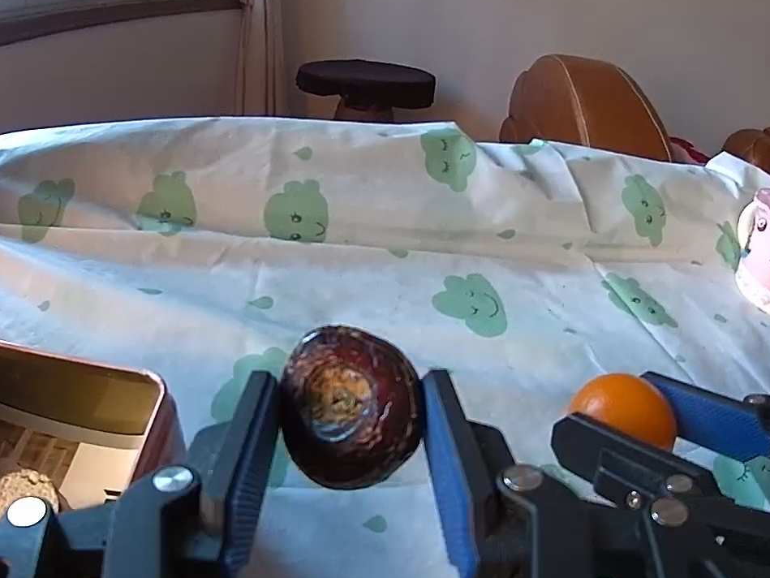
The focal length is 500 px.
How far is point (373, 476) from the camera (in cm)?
10.9
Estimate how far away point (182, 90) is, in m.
1.794
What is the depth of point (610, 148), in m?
1.094
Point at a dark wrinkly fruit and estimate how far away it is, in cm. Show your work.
Pixel: (351, 416)
Edges: (349, 327), (355, 487)
Apparent size = √((355 - 349)² + (487 - 327)²) = 160 px
Actual size ≈ 3.9 cm
Distance from the camera = focal length · actual size / apparent size = 500 · 3.9 / 160 = 12.2 cm
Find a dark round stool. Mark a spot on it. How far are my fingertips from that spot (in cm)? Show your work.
Where the fingertips would meet: at (347, 388), depth ≈ 13.1 cm
Dark round stool: at (369, 90), depth ≈ 190.4 cm
Ahead = object depth - fingertip depth = 190.4 - 13.1 = 177.3 cm
Right of the fingertips ≈ 8.6 cm
Down from the fingertips ≈ -70.9 cm
Straight-line distance = √(ahead² + right² + down²) = √(177.3² + 8.6² + (-70.9)²) = 191.1 cm
